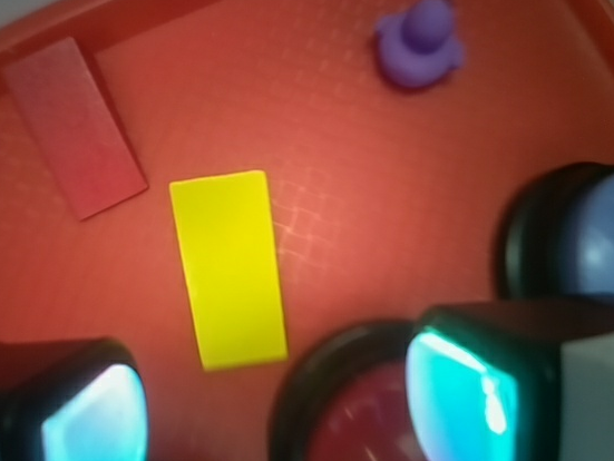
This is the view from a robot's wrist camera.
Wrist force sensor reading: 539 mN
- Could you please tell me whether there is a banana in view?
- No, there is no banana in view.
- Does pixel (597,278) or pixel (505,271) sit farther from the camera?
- For pixel (597,278) versus pixel (505,271), the deeper object is pixel (505,271).
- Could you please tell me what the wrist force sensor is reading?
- The wrist force sensor is reading 539 mN.
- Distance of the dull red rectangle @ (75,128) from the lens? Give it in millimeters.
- Seen from the camera, the dull red rectangle @ (75,128) lies at a depth of 127 mm.
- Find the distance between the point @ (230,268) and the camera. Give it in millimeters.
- The estimated depth of the point @ (230,268) from the camera is 119 mm.
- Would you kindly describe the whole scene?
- The camera looks down on a red surface with a raised edge, holding a bright yellow rectangular block, a dull red block and a small purple rounded object. Round items with black rims, one red inside and one blue, sit toward the bottom and right. The gripper's fingers, with glowing cyan and pale blue areas, show at the lower edge.
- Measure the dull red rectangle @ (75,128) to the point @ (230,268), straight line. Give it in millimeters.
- A string stretched from the dull red rectangle @ (75,128) to the point @ (230,268) would measure 79 mm.
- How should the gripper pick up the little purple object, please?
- Please close the fingers gently around its sides, as it is small and rounded and could slip away.
